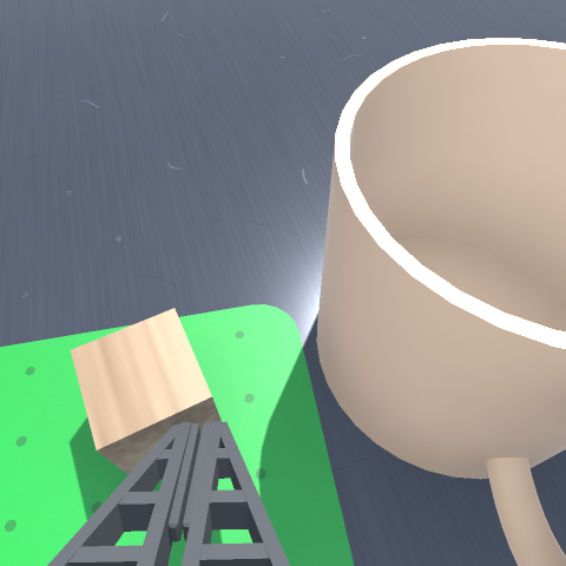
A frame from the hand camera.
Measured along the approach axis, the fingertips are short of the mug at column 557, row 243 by 5 cm.
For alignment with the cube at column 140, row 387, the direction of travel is left.
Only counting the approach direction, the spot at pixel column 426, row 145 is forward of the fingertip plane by 5 cm.
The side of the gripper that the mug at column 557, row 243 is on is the right.
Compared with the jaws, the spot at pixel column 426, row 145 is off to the right.
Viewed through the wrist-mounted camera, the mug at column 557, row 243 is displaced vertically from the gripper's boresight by 3 cm up.
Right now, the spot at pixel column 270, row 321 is 5 cm from the gripper tips.
